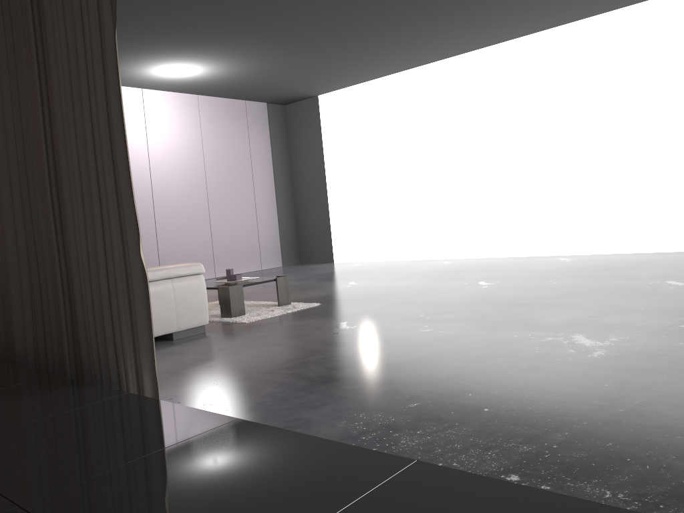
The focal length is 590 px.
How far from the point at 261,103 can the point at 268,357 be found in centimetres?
791

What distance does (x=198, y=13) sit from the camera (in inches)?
238

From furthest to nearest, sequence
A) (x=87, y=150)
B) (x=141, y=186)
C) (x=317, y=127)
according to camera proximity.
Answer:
(x=317, y=127) → (x=141, y=186) → (x=87, y=150)

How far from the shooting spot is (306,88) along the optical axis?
32.5ft

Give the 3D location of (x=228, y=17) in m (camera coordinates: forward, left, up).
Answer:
(6.25, 1.20, 2.22)

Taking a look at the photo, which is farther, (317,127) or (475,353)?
(317,127)

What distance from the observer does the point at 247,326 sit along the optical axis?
4.59 m

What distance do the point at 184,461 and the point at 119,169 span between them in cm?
110

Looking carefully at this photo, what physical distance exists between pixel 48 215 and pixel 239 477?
1.71 meters

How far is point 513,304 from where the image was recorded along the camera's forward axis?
4419mm

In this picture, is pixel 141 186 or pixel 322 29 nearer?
pixel 322 29

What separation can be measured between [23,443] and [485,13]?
6736mm

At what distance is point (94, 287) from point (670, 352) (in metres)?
2.52

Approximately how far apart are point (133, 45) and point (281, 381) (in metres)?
5.35

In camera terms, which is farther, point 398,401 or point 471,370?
point 471,370

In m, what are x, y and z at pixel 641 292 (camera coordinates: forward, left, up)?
(4.41, -2.23, -0.49)

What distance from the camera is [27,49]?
2419mm

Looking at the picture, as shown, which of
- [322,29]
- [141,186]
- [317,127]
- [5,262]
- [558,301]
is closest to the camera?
[5,262]

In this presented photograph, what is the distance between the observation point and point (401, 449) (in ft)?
6.25

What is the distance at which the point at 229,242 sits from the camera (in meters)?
9.94

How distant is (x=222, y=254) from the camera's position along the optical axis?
32.2ft

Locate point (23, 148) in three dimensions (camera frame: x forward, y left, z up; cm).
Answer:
(254, 137, 34)

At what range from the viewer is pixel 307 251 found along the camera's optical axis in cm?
1103
